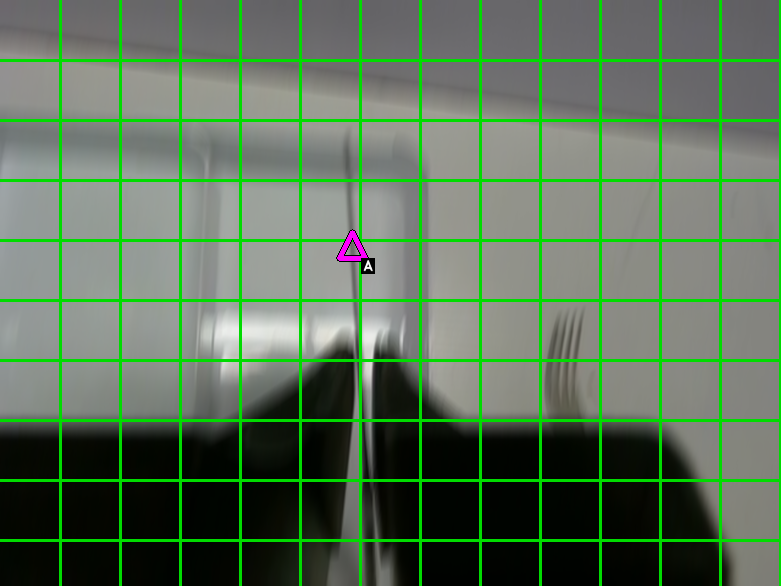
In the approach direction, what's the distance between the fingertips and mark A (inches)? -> 4.1 in
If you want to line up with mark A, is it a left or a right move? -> Left
